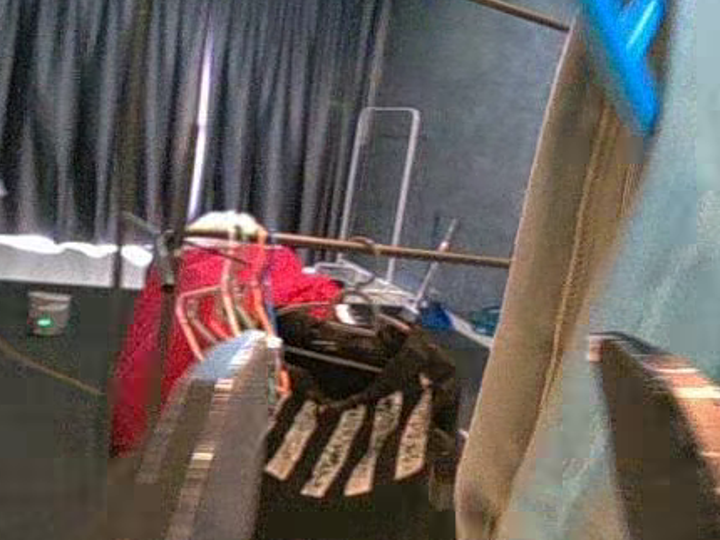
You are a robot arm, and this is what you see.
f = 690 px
closest to lens, the point at (645, 477) or the point at (419, 430):
the point at (645, 477)
depth at the point at (307, 452):
40 inches
lens-to-point at (357, 438) distance:
40 inches
lens-to-point at (657, 392) distance:
3 inches
the point at (248, 387) depth from viewpoint:
4 inches
the point at (164, 331) z-depth:
34 inches
